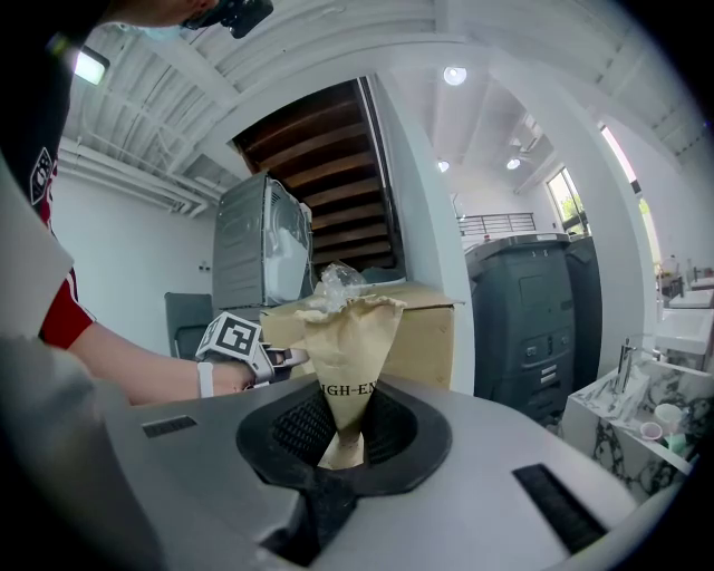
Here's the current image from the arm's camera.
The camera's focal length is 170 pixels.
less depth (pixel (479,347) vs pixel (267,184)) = pixel (479,347)
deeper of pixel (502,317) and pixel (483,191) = pixel (483,191)
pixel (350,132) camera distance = 117 cm
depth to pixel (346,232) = 203 cm
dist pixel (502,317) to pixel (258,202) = 136 cm
